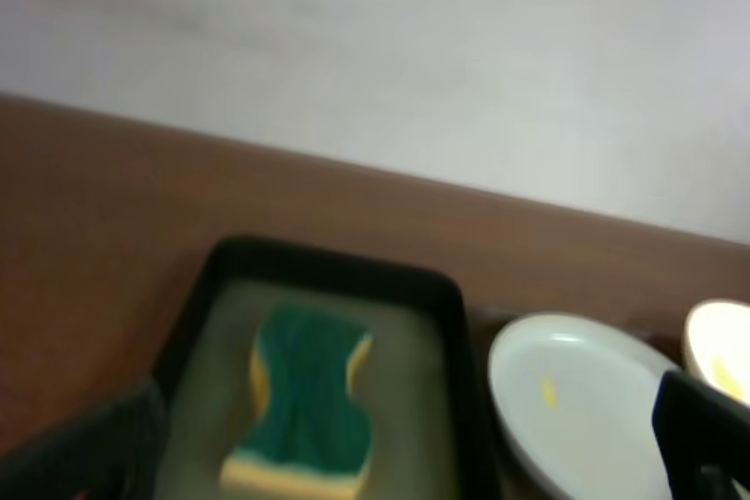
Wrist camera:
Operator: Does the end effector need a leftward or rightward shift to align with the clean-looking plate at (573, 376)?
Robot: Easy: right.
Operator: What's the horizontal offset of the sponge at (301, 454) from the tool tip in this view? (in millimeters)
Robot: From here, 56 millimetres left.
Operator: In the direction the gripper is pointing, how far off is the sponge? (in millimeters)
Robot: 101 millimetres or so.
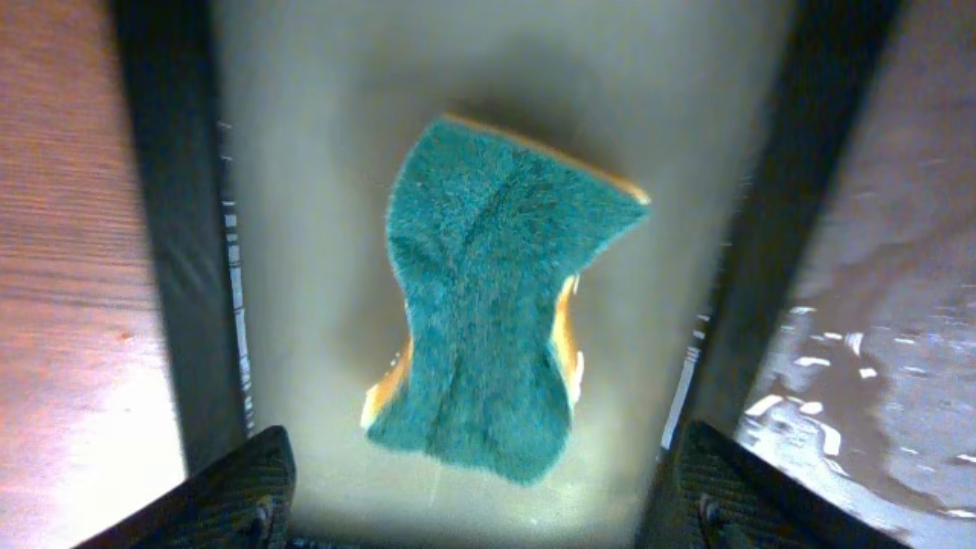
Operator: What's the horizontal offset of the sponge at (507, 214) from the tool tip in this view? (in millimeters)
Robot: From here, 6 millimetres right.
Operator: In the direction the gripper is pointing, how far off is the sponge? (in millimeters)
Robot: 65 millimetres or so.
